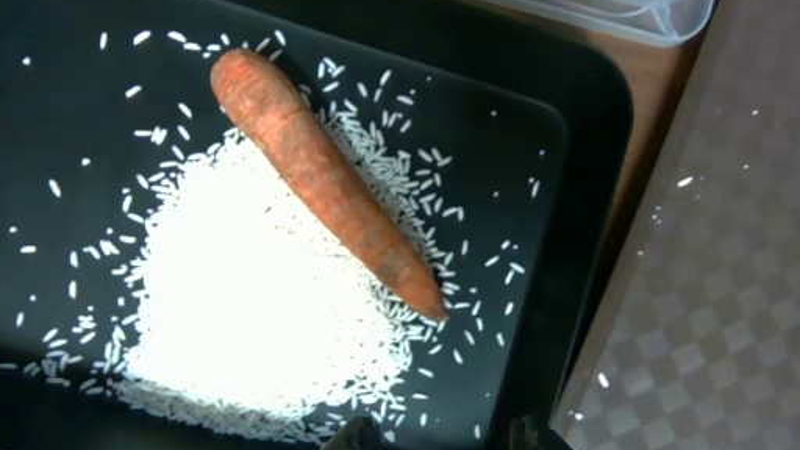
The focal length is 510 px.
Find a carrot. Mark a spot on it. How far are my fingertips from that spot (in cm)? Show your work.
Where the fingertips would meet: at (435, 441), depth ≈ 9.5 cm
Carrot: at (258, 97), depth ≈ 17.5 cm
Forward = object depth − fingertip depth = 17.5 − 9.5 = 8.0 cm
Right of the fingertips ≈ -6.2 cm
Down from the fingertips ≈ -9.0 cm
Straight-line distance = √(forward² + right² + down²) = √(8.0² + (-6.2)² + (-9.0)²) = 13.5 cm
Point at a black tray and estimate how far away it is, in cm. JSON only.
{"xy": [28, 117], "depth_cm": 19.7}
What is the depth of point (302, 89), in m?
0.206
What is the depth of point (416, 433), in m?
0.210
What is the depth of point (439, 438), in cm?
21.1
